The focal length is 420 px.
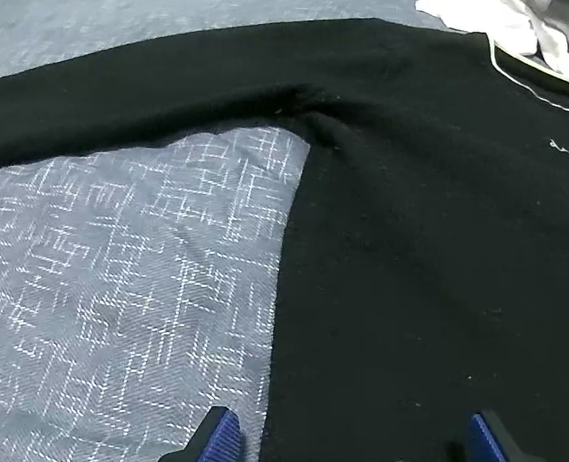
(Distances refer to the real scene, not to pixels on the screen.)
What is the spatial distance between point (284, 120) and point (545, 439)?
0.204m

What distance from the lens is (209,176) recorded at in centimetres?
19.9

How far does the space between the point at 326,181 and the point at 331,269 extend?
5.3 cm

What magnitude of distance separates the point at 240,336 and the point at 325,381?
3.6cm

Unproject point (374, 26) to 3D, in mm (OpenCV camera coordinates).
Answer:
(72, -186, 334)

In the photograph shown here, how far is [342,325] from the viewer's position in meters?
0.146

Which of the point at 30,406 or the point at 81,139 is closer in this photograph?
the point at 30,406

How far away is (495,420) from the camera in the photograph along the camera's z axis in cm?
9.3

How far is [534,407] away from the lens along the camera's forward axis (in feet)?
0.412

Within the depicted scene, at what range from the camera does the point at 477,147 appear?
228 mm

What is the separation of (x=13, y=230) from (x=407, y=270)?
180 mm

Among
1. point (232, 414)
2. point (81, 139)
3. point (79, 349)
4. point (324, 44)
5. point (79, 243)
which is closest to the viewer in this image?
point (232, 414)

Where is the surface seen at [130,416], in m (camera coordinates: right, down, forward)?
(-0.054, 0.059, 0.122)

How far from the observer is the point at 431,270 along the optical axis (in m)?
0.163

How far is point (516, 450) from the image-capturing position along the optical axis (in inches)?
3.10

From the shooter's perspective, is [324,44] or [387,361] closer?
[387,361]

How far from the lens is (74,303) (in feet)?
0.481

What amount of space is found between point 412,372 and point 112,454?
0.350 feet

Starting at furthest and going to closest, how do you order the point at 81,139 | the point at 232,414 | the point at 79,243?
the point at 81,139 → the point at 79,243 → the point at 232,414

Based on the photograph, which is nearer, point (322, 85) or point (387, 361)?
point (387, 361)

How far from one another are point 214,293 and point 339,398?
62mm

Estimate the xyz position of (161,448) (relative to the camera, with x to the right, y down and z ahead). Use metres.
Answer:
(-0.042, 0.067, 0.116)

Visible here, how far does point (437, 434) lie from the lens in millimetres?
118
